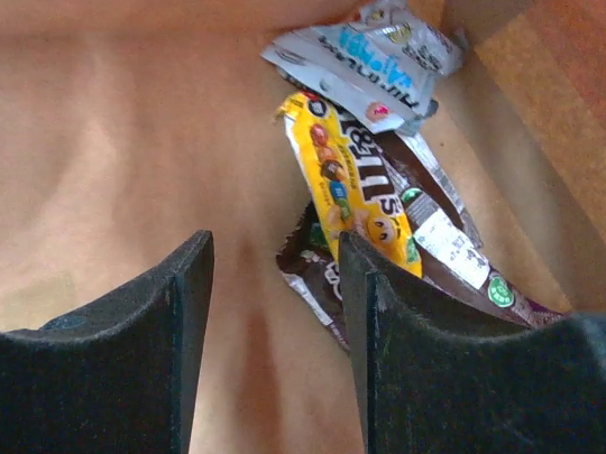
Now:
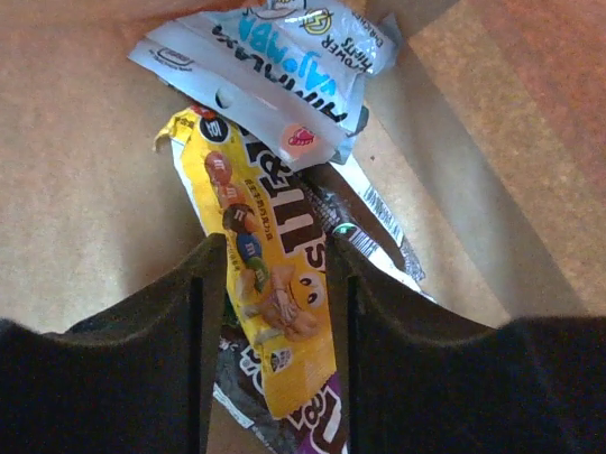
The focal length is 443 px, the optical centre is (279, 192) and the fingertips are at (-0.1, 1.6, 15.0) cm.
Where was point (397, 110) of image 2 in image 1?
[464, 106]
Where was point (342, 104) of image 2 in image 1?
[415, 95]
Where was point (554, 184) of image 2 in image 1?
[600, 167]
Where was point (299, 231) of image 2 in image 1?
[376, 187]
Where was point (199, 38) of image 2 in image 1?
[309, 44]
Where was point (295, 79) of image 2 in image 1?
[380, 75]
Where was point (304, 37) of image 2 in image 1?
[389, 45]
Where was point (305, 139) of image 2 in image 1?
[384, 112]
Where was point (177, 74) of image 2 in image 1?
[294, 67]
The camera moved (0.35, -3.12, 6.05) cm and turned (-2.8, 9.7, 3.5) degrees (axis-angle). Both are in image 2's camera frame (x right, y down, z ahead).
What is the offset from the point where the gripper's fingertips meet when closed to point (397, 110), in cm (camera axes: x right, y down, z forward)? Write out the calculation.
Match in image 1: (464, 106)
Lens distortion: small
Without the rotation = (464, 106) rotated by (2.8, -9.7, -3.5) degrees = (377, 80)
Disparity in y = 80 - 110 = -30 px
Pixels from centre = 80 - 192 = -112 px
Depth = (focal length × move down - pixels from centre × move ahead) / disparity = (443 × (-3.12) - (-112) × 6.05) / (-30) = (-1382.16 - (-677.6)) / (-30) = -704.56 / (-30) = 23.5 cm
Right of the camera = (x - centre x) × depth / focal length = (397 - 279) × 23.5 / 443 = 6.3 cm
Down from the camera = (y - centre y) × depth / focal length = (110 - 192) × 23.5 / 443 = -4.3 cm
From the fingertips = (right, down, depth) - fingertips = (6.3, -4.3, 23.5) - (-0.1, 1.6, 15.0) = (6.4, -5.9, 8.5) cm
Between the fingers? no
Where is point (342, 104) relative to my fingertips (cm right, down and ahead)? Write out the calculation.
Match in image 1: (415, 95)
Lens distortion: small
Without the rotation = (415, 95) rotated by (2.8, -9.7, -3.5) degrees = (331, 70)
Disparity in y = 70 - 104 = -34 px
Pixels from centre = 70 - 192 = -122 px
Depth = (focal length × move down - pixels from centre × move ahead) / disparity = (443 × (-3.12) - (-122) × 6.05) / (-34) = (-1382.16 - (-738.1)) / (-34) = -644.06 / (-34) = 18.9 cm
Right of the camera = (x - centre x) × depth / focal length = (342 - 279) × 18.9 / 443 = 2.7 cm
Down from the camera = (y - centre y) × depth / focal length = (104 - 192) × 18.9 / 443 = -3.8 cm
From the fingertips = (right, down, depth) - fingertips = (2.7, -3.8, 18.9) - (-0.1, 1.6, 15.0) = (2.8, -5.4, 3.9) cm
Between the fingers? no
